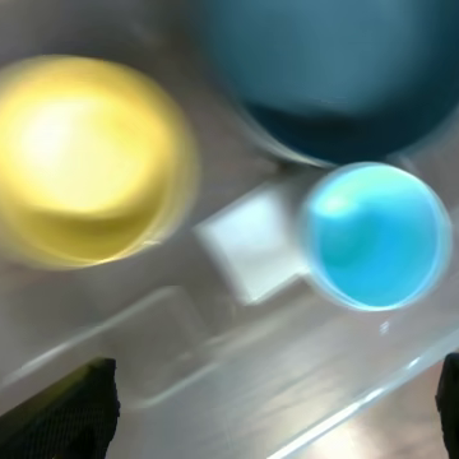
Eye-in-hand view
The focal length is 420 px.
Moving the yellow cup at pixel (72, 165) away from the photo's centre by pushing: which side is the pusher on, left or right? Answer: right
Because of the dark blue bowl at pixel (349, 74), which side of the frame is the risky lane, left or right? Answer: right
